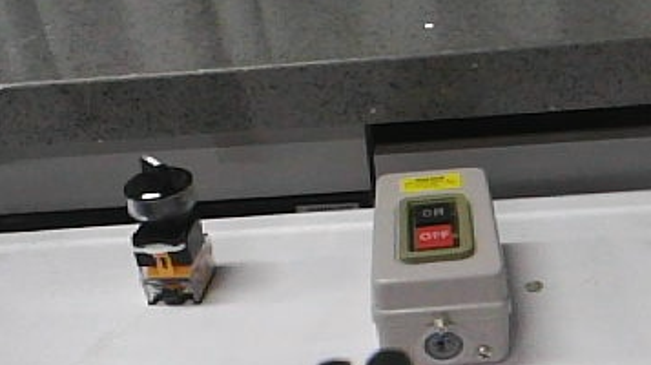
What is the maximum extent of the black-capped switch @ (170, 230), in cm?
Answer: 7.6 cm.
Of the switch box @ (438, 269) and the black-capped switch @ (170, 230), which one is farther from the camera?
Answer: The black-capped switch.
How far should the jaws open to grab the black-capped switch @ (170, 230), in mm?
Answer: 35 mm.
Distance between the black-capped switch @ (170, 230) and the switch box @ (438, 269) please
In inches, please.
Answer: 5.7 in.
